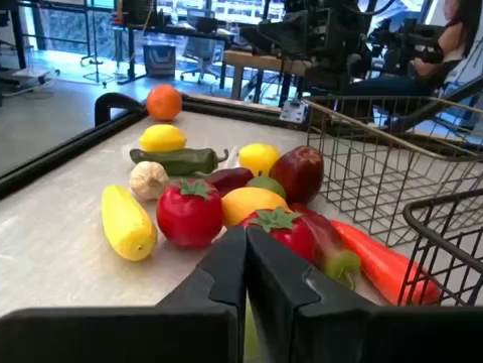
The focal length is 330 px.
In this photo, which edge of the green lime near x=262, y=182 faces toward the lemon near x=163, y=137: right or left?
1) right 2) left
2
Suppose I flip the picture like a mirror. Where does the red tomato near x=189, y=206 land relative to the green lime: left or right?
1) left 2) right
2
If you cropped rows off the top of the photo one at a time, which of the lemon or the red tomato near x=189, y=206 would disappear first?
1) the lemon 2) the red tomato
1
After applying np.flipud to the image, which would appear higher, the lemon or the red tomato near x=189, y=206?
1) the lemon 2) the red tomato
2
